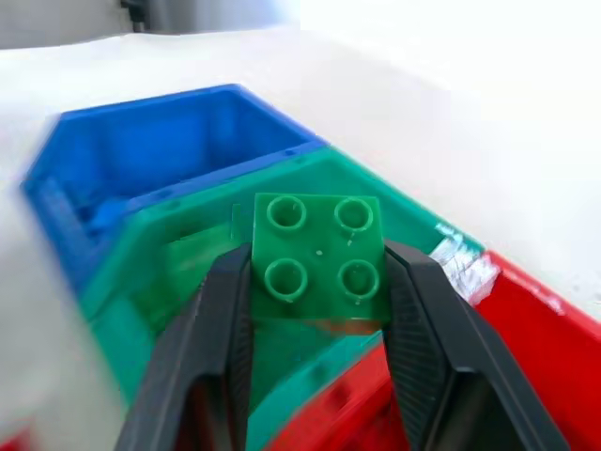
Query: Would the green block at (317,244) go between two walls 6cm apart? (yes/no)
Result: Yes
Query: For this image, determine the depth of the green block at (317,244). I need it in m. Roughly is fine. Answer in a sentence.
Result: Seen from the camera, the green block at (317,244) lies at a depth of 0.09m.
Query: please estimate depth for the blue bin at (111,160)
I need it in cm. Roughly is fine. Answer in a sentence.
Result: From the viewpoint of this photo, the blue bin at (111,160) is 28cm away.
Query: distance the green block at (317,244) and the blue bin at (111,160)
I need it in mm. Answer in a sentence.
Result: The direct distance between the green block at (317,244) and the blue bin at (111,160) works out to 250mm.
